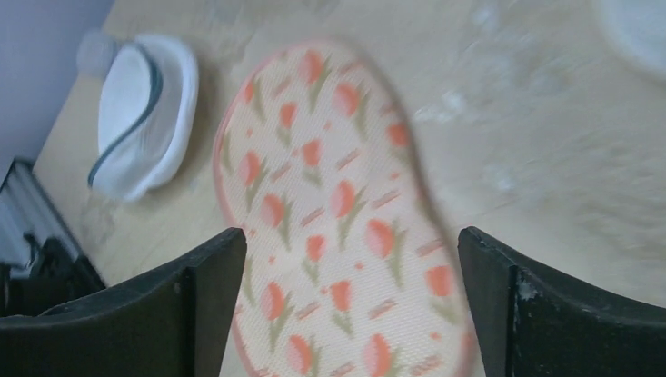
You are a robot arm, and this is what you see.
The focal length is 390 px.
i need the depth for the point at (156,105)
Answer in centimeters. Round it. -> About 41 cm from the camera.
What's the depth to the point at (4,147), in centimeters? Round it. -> The camera is 64 cm from the point at (4,147).
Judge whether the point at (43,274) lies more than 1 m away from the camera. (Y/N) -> N
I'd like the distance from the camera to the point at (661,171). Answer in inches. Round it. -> 9 in or so.
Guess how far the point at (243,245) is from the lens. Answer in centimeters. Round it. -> The camera is 15 cm from the point at (243,245).
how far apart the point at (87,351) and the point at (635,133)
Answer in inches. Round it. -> Around 12 in.
